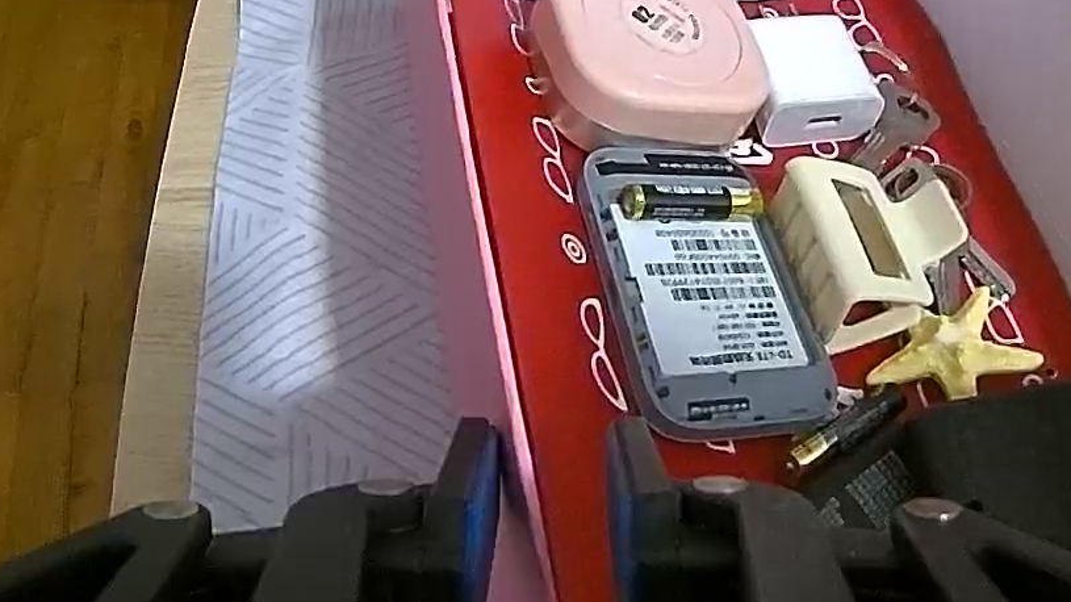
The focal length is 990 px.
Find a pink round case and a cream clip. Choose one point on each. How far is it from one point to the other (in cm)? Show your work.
Pink round case: at (649, 44), depth ≈ 31.8 cm
Cream clip: at (864, 245), depth ≈ 29.3 cm
Offset in the image plane ≈ 9.1 cm
Depth offset = 31.8 − 29.3 = 2.5 cm
Straight-line distance = √(offset in the image plane² + depth offset²) = √(9.1² + 2.5²) = 9.4 cm
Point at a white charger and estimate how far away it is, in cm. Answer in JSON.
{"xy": [818, 80], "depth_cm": 33.4}
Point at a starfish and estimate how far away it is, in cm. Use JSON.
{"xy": [956, 352], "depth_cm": 27.4}
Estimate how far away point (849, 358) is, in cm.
28.4
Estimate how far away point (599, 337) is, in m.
0.27
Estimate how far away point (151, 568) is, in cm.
7.8
